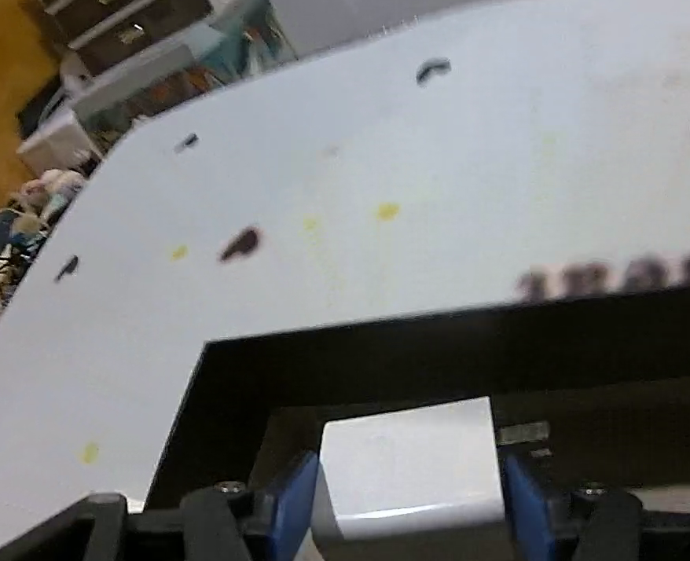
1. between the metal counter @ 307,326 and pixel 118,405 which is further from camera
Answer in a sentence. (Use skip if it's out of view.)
skip
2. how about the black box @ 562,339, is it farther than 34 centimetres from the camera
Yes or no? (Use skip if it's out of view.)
No.
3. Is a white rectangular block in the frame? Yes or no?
Yes.
